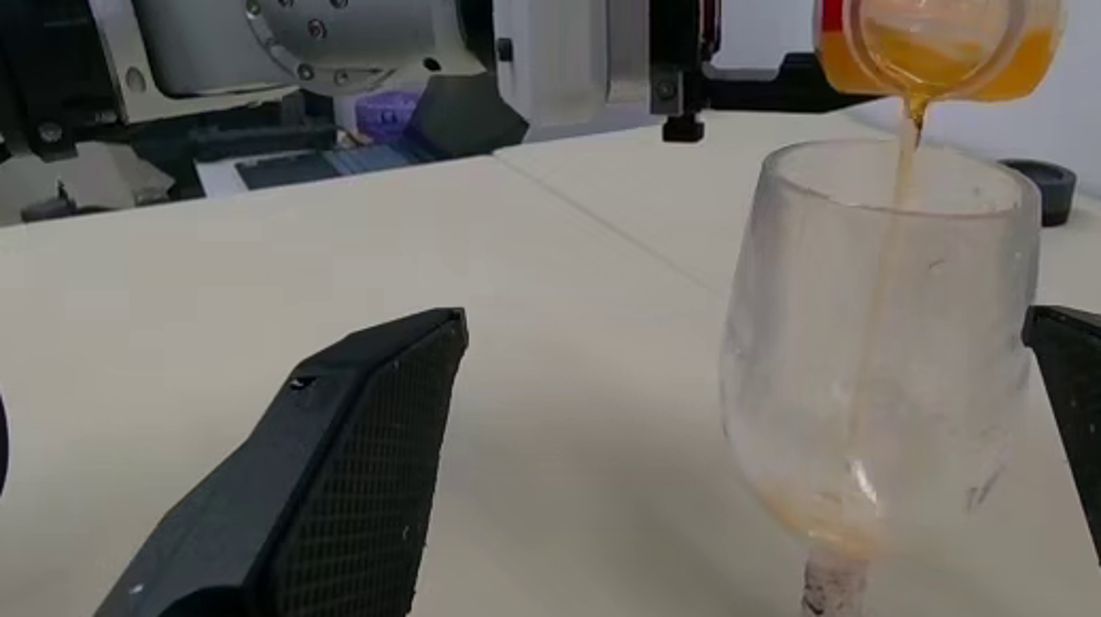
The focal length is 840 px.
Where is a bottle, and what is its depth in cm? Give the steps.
Pixel: (938, 5)
Endpoints: (817, 10), (1061, 10)
Apparent span = 1061 - 817 = 244 px
Real span ≈ 5.7 cm
Depth = focal length * real span / apparent span = 840 * 5.7 / 244 = 19.6 cm
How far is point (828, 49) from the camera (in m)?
0.21
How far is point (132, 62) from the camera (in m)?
0.25
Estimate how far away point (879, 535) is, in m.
0.19
